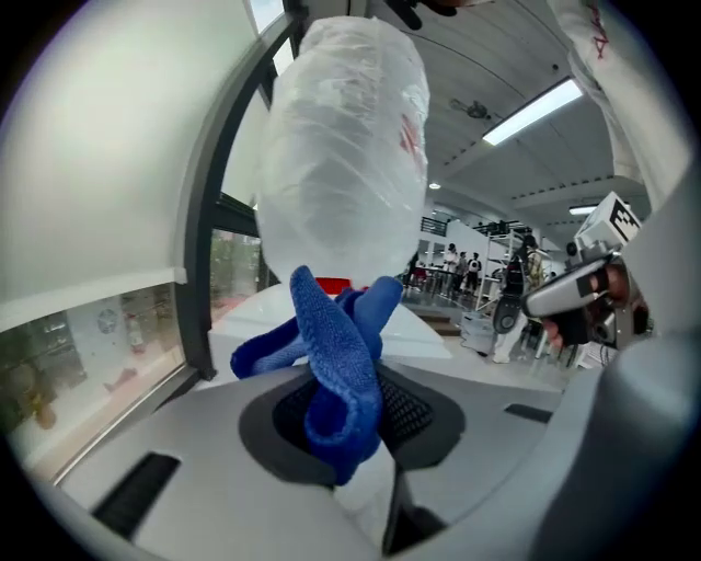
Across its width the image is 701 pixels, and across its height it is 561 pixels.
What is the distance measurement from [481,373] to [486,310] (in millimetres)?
1908

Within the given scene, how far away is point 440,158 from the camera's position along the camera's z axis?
2183 millimetres

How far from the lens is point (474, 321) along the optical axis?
8.095ft

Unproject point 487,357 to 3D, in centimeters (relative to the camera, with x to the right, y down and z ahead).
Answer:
(180.9, 102.0, 168.2)

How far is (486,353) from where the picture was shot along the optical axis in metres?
1.789

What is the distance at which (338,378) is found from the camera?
0.243 feet

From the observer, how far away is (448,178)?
8.363 ft

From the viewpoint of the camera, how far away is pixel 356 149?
12.7 cm

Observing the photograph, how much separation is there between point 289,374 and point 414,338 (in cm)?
16.2

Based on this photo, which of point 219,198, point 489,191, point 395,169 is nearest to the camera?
point 395,169

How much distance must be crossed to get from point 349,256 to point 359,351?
94 millimetres

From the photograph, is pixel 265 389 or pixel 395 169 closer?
pixel 265 389

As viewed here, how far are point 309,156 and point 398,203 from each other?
0.100m

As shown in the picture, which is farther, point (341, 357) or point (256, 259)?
point (256, 259)

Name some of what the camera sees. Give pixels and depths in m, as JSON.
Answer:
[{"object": "cloth", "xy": [334, 361], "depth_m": 0.079}, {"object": "bottle", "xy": [345, 153], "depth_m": 0.125}]

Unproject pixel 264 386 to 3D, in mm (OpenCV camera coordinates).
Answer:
(-40, 50, 64)

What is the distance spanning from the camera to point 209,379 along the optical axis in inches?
19.58

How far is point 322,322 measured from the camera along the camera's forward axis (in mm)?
86
